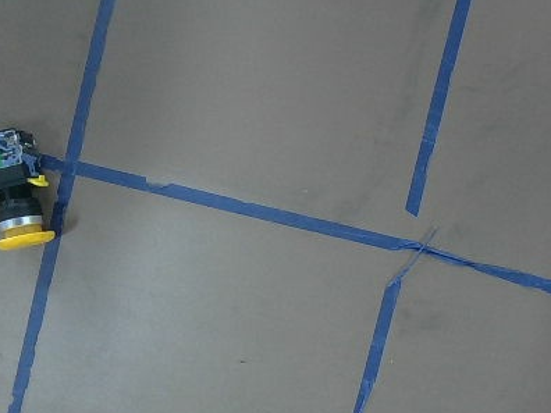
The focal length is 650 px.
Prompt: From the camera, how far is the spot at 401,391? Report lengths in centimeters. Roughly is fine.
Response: I'd estimate 46 cm.

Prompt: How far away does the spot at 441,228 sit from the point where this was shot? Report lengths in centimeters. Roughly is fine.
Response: Approximately 45 cm.

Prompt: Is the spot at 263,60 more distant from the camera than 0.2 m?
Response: yes

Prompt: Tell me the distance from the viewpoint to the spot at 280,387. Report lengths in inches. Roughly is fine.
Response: The depth is 18 in.

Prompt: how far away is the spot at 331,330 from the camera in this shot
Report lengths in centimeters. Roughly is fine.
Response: 46 cm or so.

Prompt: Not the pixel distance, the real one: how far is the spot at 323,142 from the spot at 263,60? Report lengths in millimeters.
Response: Estimated: 71 mm.

